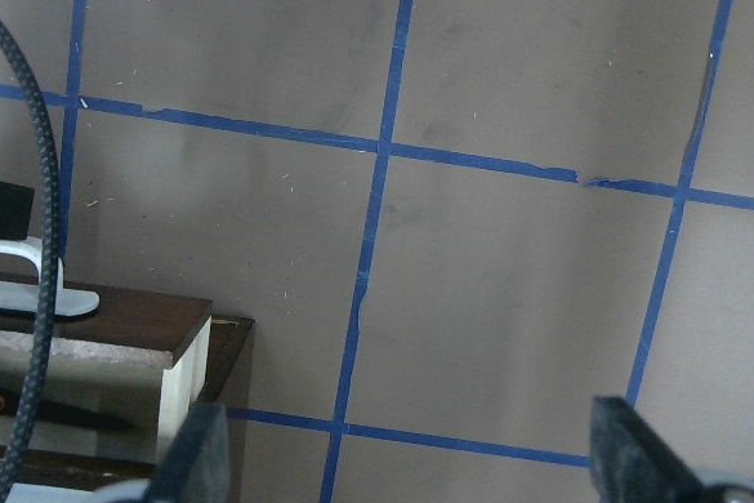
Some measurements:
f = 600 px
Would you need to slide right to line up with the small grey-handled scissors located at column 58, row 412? nope
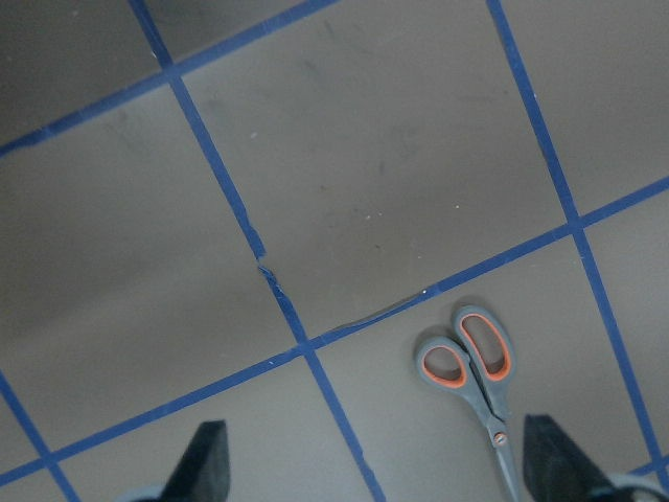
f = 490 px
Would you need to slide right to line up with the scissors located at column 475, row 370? yep
